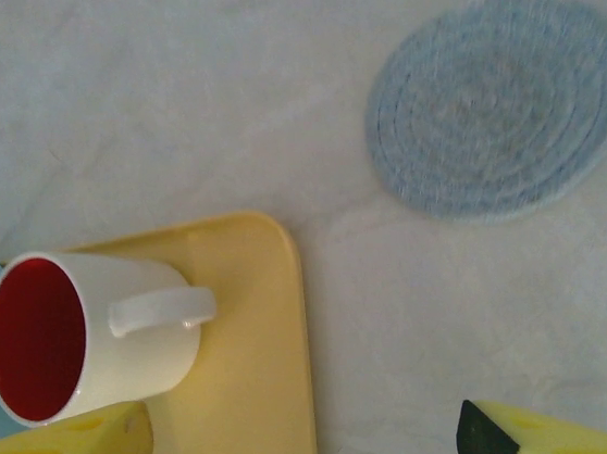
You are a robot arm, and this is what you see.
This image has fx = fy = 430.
Query: Is the red-lined cup inside 23 cm of the manipulator's finger tips? Yes or no?
Result: Yes.
Query: Which way, up or down in the wrist camera picture, should the jaws move so they point straight at the tray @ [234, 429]?
Result: Down.
Query: Homework: in the wrist camera image, how far above or below the gripper axis is the grey-blue woven coaster @ [495, 103]?
Result: Up by 5.2 cm.
